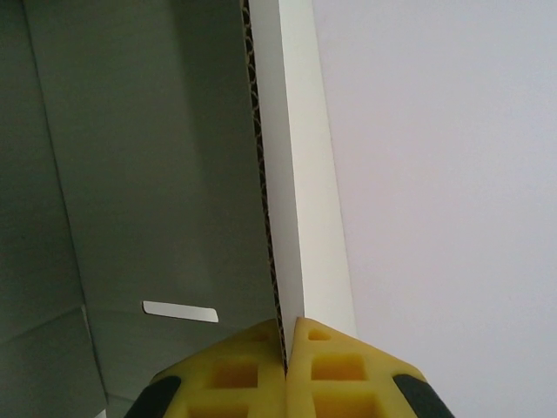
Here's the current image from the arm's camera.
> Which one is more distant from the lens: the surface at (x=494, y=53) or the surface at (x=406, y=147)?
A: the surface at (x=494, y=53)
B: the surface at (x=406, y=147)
B
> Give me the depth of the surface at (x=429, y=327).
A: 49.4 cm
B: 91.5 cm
A
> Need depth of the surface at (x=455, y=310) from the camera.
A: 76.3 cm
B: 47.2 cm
B
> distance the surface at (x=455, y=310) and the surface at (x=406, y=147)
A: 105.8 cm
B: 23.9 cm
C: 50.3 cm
B
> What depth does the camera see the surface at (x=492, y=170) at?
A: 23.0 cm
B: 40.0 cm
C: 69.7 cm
B
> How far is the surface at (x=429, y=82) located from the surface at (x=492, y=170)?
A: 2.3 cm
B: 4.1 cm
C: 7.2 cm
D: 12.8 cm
D
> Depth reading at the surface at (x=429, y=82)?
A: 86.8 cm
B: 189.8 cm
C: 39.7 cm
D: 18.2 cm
C
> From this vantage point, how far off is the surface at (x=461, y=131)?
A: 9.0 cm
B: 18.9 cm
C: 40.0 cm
C
